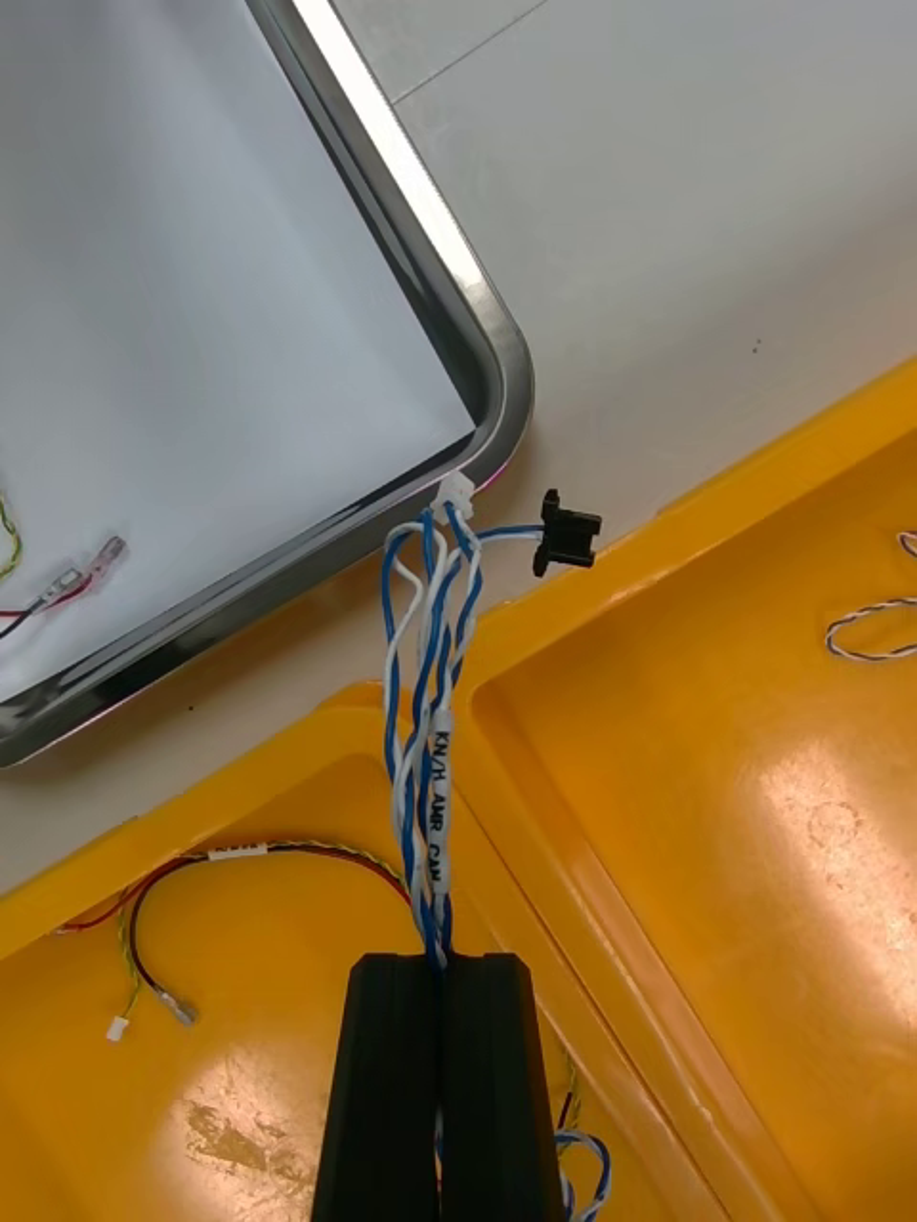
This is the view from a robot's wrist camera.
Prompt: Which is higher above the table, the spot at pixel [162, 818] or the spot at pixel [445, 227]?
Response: the spot at pixel [162, 818]

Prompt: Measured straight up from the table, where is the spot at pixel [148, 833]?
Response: roughly 0.067 m

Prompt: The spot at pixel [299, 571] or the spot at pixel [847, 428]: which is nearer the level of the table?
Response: the spot at pixel [299, 571]

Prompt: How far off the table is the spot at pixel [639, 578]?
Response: roughly 0.069 m

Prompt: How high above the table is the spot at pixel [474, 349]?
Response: roughly 0.020 m

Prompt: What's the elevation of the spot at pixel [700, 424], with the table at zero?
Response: roughly 0.000 m

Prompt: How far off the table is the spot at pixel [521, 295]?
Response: roughly 0.000 m

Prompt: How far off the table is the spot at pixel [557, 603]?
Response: roughly 0.068 m

